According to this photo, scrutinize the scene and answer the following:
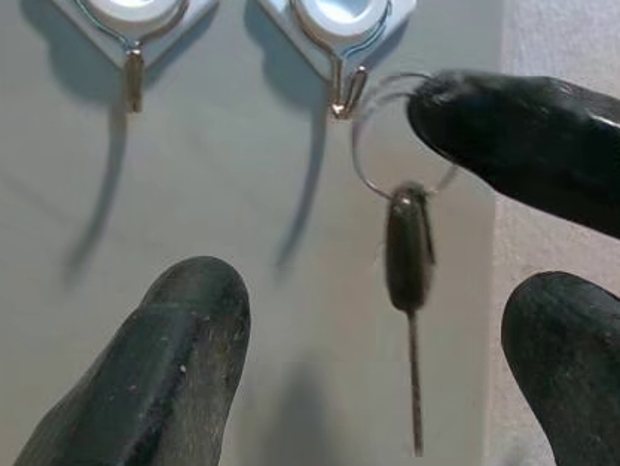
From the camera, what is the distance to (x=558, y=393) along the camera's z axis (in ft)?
0.275

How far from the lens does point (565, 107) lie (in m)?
0.132

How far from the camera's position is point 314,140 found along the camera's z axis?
0.203 meters

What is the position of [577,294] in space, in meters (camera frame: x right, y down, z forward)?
(0.039, 0.009, 0.087)

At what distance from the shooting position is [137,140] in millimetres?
189

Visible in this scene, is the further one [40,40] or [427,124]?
[40,40]

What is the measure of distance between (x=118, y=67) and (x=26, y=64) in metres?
0.025

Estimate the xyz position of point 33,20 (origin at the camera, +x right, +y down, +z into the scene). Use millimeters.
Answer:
(-79, -61, 176)

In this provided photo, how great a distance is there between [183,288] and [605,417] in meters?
0.058

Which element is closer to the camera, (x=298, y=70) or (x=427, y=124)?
(x=427, y=124)

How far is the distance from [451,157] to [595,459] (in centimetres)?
8.6

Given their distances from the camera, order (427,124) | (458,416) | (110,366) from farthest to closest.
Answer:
(458,416), (427,124), (110,366)

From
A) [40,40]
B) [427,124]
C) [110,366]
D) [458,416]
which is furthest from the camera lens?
[458,416]

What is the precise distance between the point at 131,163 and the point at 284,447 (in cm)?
11.2

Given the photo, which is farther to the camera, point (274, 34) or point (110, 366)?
point (274, 34)

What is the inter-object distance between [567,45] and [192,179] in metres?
0.152

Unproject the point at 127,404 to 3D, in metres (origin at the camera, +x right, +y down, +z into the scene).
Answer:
(-0.019, 0.018, 0.063)

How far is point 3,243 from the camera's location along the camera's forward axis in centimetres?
18.3

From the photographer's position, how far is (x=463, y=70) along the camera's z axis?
0.701ft

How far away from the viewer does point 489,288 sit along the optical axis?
23.2 centimetres

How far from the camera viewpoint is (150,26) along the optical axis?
0.587ft

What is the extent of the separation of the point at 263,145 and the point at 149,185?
1.51 inches

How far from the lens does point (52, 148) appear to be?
183 millimetres
